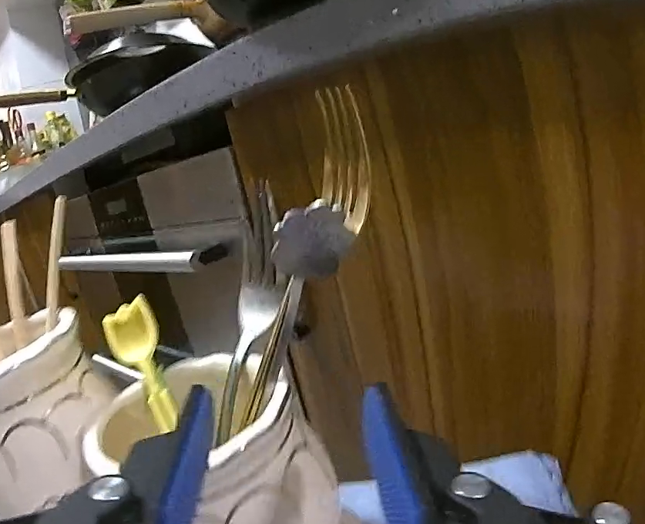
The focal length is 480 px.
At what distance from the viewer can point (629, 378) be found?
28.1 centimetres

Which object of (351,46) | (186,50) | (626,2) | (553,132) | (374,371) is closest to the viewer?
(626,2)

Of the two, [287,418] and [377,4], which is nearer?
[287,418]

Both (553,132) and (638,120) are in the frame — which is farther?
(553,132)

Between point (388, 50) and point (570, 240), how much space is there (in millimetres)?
177

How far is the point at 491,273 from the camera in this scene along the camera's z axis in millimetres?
331

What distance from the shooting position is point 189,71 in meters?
0.41

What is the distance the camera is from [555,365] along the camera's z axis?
1.045 feet

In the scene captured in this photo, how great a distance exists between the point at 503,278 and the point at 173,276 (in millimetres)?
434

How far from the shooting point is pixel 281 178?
1.403ft

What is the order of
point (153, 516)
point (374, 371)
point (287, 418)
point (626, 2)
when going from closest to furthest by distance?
1. point (153, 516)
2. point (287, 418)
3. point (626, 2)
4. point (374, 371)

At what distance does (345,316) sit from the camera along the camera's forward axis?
0.44 meters

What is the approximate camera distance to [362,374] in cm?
45.3

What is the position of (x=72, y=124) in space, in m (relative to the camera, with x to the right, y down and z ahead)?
(-0.913, -0.521, 1.527)

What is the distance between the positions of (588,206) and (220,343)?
1.526ft

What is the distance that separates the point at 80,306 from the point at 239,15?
0.77 m

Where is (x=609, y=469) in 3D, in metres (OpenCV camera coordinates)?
(0.238, 0.164, 0.308)

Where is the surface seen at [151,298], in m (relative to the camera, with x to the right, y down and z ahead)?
(-0.255, 0.054, 0.676)

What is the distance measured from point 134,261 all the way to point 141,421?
1.417 ft

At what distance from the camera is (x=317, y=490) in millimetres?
155

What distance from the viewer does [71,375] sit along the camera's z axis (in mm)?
166

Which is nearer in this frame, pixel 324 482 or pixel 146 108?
pixel 324 482

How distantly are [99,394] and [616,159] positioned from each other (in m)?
0.30
